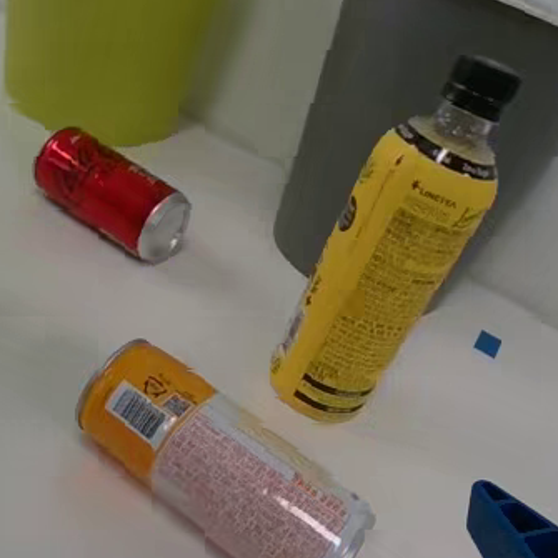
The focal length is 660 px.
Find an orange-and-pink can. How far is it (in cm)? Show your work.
Location: (227, 473)
Opposite edges: (182, 519), (262, 425)
Span in pixels = √((262 − 182)² + (519 − 425)²) = 123 px
Actual span ≈ 5.3 cm
Distance from the camera = focal length × actual span ÷ span in pixels = 660 × 5.3 ÷ 123 = 28.4 cm
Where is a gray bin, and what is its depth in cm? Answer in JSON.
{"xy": [397, 100], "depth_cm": 41.6}
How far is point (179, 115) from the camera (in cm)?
69.5
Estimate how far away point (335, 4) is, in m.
0.59
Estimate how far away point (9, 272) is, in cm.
39.3
